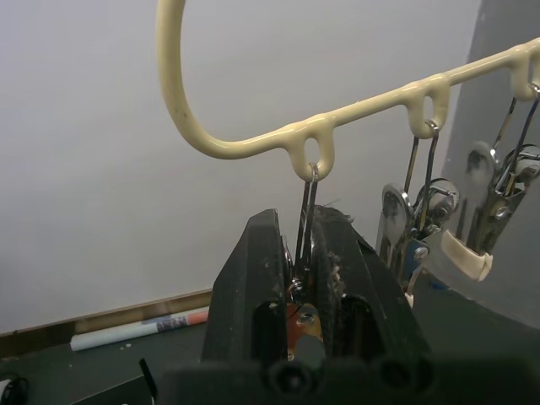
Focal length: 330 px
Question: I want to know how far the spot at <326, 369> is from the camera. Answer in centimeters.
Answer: 5.0

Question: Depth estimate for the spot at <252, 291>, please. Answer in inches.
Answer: 2.6

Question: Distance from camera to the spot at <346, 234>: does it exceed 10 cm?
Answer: No.

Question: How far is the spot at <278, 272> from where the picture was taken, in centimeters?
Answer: 7.0

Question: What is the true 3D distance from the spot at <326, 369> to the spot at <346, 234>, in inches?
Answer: 1.5

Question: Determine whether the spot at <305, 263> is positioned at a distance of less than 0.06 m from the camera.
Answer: No.

